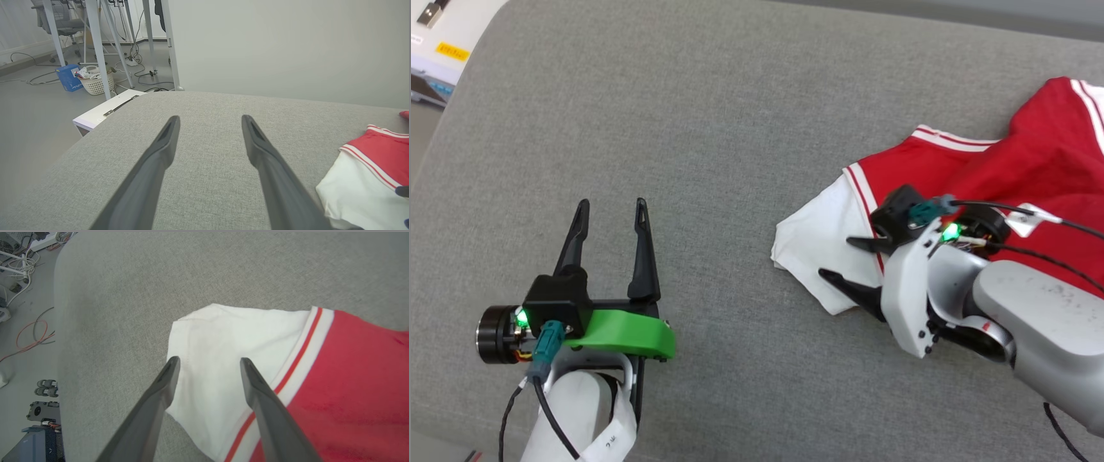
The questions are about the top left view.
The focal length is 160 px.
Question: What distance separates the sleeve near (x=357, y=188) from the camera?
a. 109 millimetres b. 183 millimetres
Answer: b

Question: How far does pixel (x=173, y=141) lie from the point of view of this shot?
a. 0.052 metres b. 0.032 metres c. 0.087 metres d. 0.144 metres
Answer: c

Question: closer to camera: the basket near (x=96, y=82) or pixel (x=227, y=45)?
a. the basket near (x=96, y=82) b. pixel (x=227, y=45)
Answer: b

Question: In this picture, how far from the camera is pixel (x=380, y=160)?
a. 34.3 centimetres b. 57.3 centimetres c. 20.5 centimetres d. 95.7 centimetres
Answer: c

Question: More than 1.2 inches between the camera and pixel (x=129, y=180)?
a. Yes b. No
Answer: a

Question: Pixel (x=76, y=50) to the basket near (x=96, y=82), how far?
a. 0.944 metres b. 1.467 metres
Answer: b

